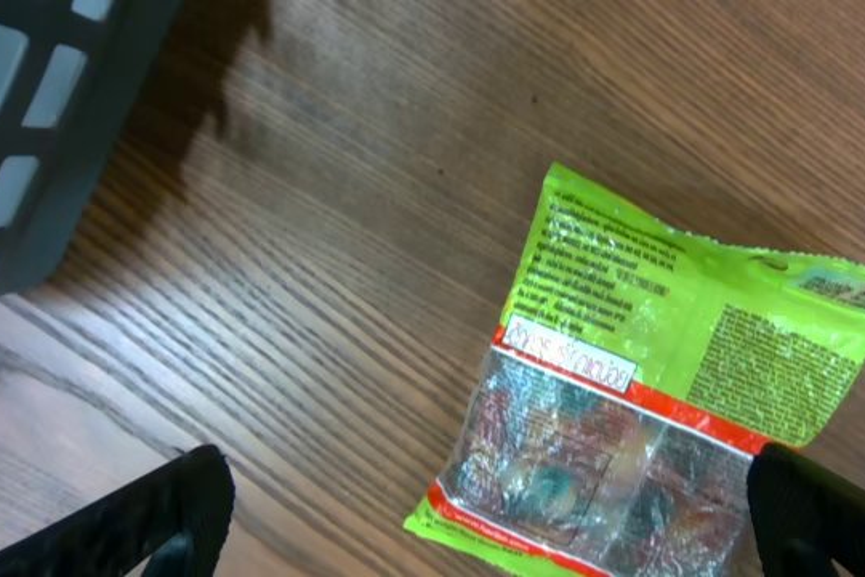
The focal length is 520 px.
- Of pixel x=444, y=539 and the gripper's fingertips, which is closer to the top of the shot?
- the gripper's fingertips
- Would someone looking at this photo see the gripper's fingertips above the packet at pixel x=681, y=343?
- no
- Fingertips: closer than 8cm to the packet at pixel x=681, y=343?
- no
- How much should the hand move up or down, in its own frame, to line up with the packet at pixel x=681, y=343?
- 2.8cm down
